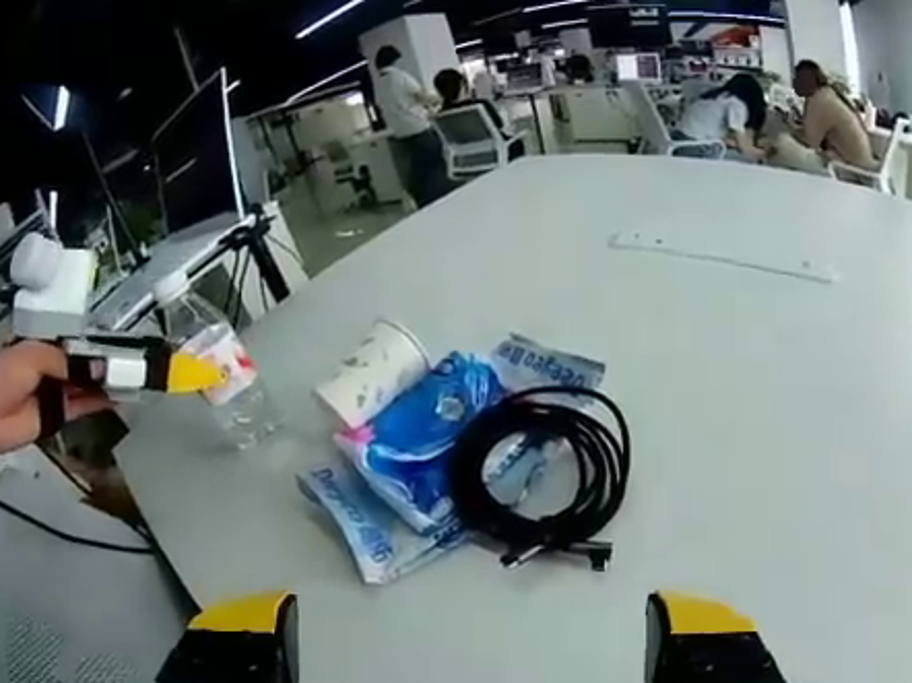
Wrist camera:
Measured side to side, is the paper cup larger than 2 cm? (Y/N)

Y

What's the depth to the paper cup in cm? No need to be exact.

32 cm

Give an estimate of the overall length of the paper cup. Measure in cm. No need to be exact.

9 cm

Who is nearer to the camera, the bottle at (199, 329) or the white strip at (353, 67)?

the bottle

